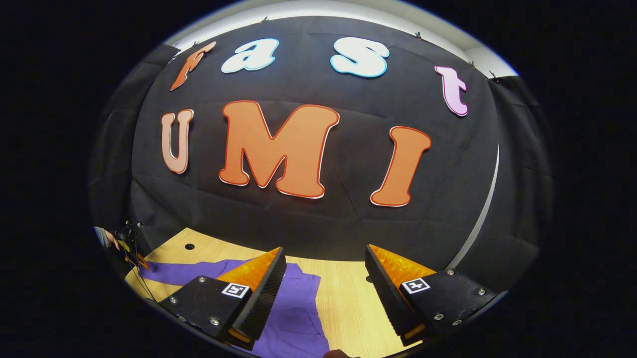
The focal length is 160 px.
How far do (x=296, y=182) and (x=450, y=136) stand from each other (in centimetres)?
58.1

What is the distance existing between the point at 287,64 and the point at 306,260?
886 millimetres

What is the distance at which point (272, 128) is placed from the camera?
0.41m

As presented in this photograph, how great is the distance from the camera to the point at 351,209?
523 mm

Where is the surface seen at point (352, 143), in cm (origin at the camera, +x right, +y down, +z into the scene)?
(9.2, -12.7, 43.2)

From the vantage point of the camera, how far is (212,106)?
38.2 centimetres

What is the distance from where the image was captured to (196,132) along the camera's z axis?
0.41 metres

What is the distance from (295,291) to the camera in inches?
17.74

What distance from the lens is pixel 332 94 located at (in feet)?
1.25

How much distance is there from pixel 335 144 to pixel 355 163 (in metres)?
0.09

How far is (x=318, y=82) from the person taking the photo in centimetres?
37.0

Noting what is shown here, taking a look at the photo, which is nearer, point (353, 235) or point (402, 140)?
point (402, 140)

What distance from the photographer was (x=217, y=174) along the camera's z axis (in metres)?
0.47

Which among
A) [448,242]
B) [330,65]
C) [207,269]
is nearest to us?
[330,65]

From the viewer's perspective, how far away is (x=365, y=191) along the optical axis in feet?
1.62

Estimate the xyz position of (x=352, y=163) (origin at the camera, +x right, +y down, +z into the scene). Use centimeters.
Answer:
(9.5, -6.4, 45.5)

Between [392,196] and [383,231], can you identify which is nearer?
[392,196]

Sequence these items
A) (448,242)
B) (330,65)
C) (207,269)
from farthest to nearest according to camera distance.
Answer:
(448,242)
(207,269)
(330,65)

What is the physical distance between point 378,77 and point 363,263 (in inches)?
34.65

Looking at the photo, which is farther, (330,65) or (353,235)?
(353,235)

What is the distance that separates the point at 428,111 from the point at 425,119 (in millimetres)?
37

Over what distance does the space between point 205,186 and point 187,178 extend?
4.11 inches

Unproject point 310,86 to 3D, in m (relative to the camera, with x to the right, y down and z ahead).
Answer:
(-0.027, -0.309, 0.375)
